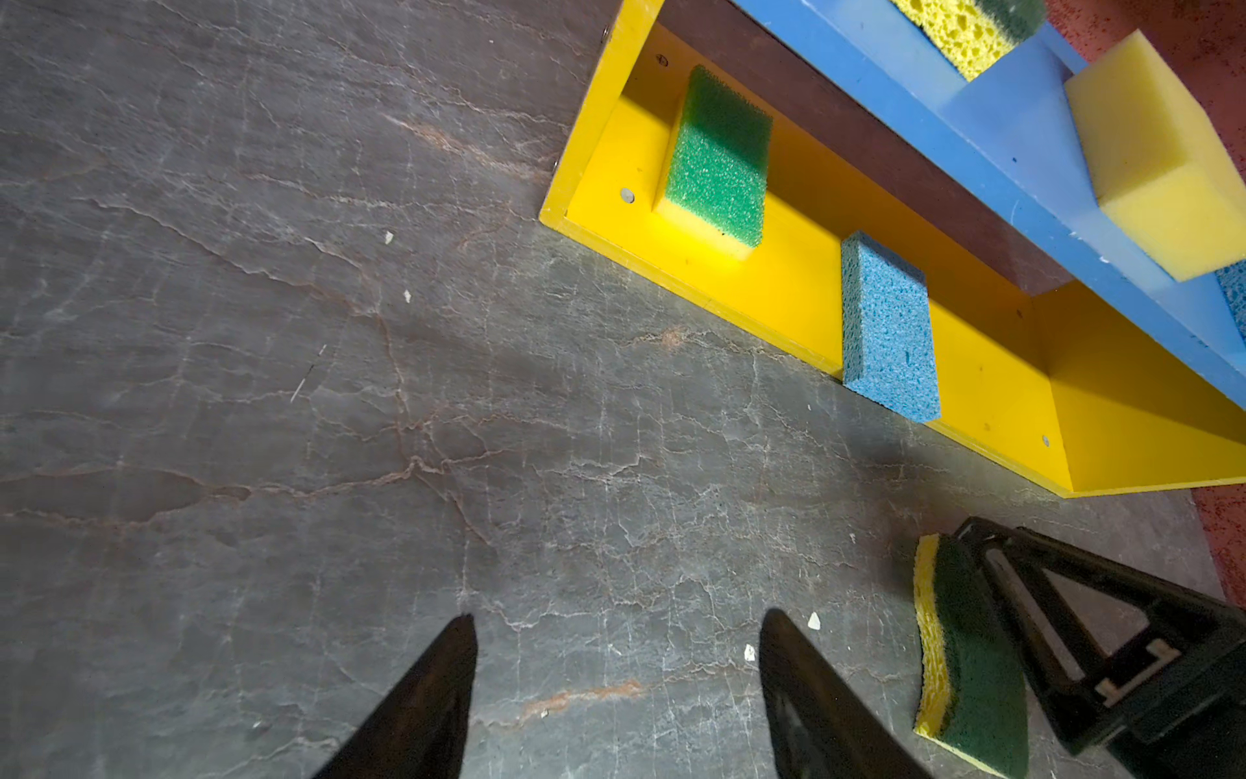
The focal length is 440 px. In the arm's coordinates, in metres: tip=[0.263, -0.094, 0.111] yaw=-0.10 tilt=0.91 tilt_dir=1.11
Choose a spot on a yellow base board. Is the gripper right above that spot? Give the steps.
Yellow base board: pixel (776, 293)
Spot straight below the gripper: (508, 606)
Error right in the picture: about 0.160 m
Error up in the picture: about 0.175 m
Picture right, in the arm's axes = (cos(yaw), sin(yaw)) = (cos(-0.10), sin(-0.10)) = (0.995, -0.100)
Picture up, in the arm's axes = (-sin(yaw), cos(yaw)) = (0.100, 0.995)
Move = error right * picture right + error up * picture up = 0.160 * (0.995, -0.100) + 0.175 * (0.100, 0.995) = (0.177, 0.158) m
New position = tip + move = (0.263, -0.094) + (0.177, 0.158) = (0.440, 0.064) m
Distance to move = sqrt(0.177^2 + 0.158^2) = 0.237 m
Lined up (within 0.02 m)? 0.237 >= 0.02, so no
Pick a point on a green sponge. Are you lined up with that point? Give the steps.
Green sponge: pixel (711, 187)
Spot straight below the gripper: (508, 606)
Error right in the picture: about 0.095 m
Error up in the picture: about 0.214 m
Picture right, in the arm's axes = (cos(yaw), sin(yaw)) = (cos(-0.10), sin(-0.10)) = (0.995, -0.100)
Picture up, in the arm's axes = (-sin(yaw), cos(yaw)) = (0.100, 0.995)
Move = error right * picture right + error up * picture up = 0.095 * (0.995, -0.100) + 0.214 * (0.100, 0.995) = (0.116, 0.203) m
New position = tip + move = (0.263, -0.094) + (0.116, 0.203) = (0.379, 0.109) m
Distance to move = sqrt(0.116^2 + 0.203^2) = 0.234 m
Lined up (within 0.02 m)? 0.234 >= 0.02, so no
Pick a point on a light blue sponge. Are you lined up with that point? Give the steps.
Light blue sponge: pixel (889, 342)
Spot straight below the gripper: (508, 606)
Error right in the picture: about 0.243 m
Error up in the picture: about 0.150 m
Picture right, in the arm's axes = (cos(yaw), sin(yaw)) = (cos(-0.10), sin(-0.10)) = (0.995, -0.100)
Picture up, in the arm's axes = (-sin(yaw), cos(yaw)) = (0.100, 0.995)
Move = error right * picture right + error up * picture up = 0.243 * (0.995, -0.100) + 0.150 * (0.100, 0.995) = (0.257, 0.125) m
New position = tip + move = (0.263, -0.094) + (0.257, 0.125) = (0.520, 0.031) m
Distance to move = sqrt(0.257^2 + 0.125^2) = 0.286 m
Lined up (within 0.02 m)? 0.286 >= 0.02, so no
